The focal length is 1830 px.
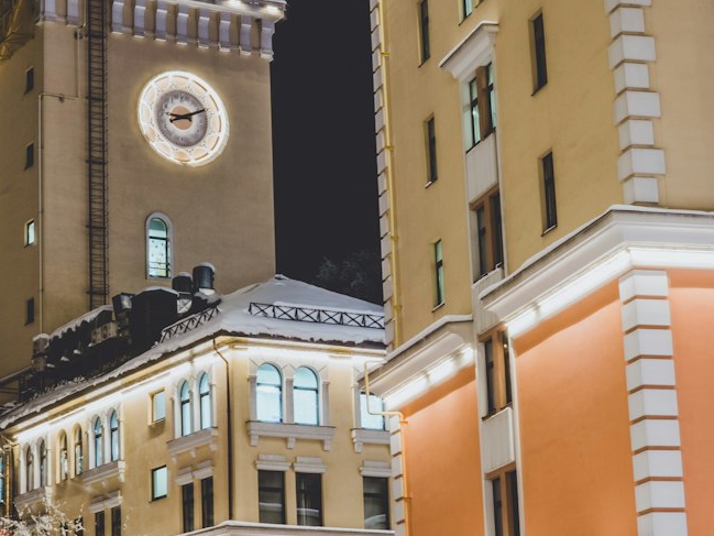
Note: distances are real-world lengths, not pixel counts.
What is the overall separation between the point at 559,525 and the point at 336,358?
25.6 metres

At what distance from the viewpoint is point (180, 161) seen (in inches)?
2936

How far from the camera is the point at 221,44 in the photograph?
250 feet

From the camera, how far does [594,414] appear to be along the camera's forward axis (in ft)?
109

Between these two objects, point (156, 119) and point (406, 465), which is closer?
point (406, 465)

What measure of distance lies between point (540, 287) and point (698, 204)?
355cm

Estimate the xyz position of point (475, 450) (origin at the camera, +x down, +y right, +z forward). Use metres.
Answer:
(3.78, 2.44, 38.30)

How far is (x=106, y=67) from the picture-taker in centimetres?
7295

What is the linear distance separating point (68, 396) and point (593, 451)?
35.0 metres

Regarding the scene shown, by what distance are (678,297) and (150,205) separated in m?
43.5

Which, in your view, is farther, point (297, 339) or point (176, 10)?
point (176, 10)

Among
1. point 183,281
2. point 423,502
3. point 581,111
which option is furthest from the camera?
point 183,281

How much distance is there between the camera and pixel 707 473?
31.9m

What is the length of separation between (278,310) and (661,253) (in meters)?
27.8

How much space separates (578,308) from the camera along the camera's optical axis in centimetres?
3440

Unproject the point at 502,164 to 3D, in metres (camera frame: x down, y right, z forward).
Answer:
(-2.12, 2.95, 37.86)

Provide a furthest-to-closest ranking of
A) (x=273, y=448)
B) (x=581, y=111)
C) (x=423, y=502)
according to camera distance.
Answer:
(x=273, y=448)
(x=423, y=502)
(x=581, y=111)

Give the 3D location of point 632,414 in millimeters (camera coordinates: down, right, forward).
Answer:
(2511, 4698, 31981)

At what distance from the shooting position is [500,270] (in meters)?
37.9

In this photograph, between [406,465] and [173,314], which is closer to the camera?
[406,465]

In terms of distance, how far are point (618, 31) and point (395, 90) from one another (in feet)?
37.6

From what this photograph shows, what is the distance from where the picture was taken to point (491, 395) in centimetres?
3791

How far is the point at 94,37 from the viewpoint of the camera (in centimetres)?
7327
